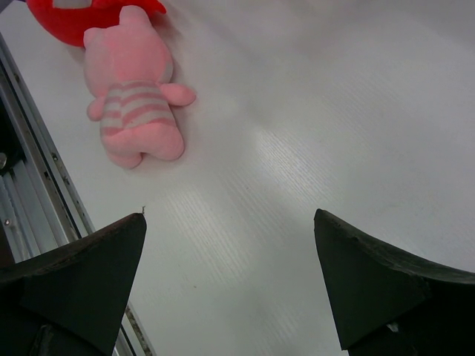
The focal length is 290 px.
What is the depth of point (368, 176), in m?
0.291
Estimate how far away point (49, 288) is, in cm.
7.5
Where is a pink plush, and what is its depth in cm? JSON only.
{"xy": [128, 62], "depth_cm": 34.0}
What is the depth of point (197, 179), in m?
0.352
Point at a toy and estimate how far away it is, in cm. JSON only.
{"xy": [64, 18], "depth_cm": 39.7}
